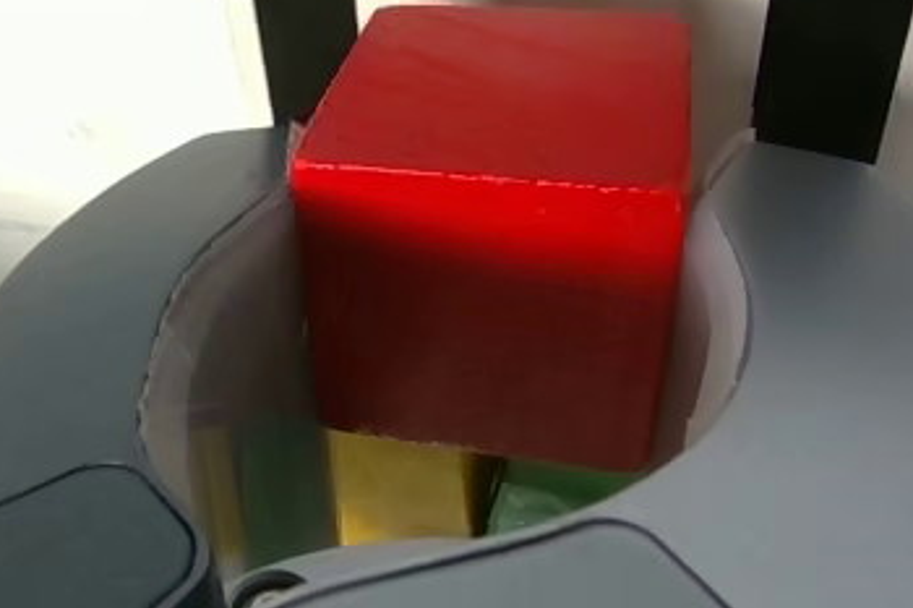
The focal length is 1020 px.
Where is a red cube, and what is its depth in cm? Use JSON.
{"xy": [496, 236], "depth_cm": 10.2}
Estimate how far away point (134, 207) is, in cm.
10.6
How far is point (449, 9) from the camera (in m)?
0.134
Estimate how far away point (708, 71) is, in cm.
15.2
